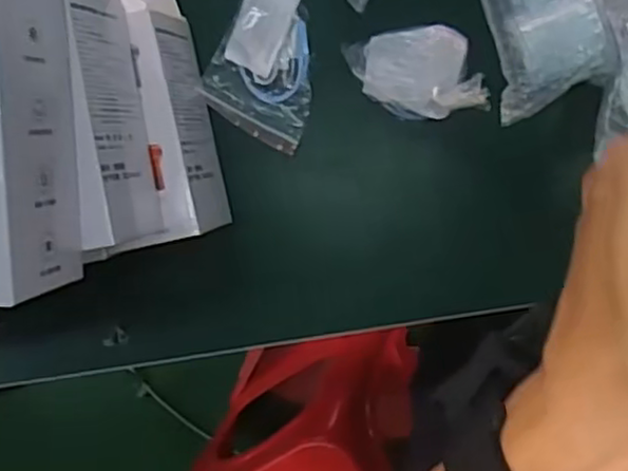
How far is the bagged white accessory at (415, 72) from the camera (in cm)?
53.2
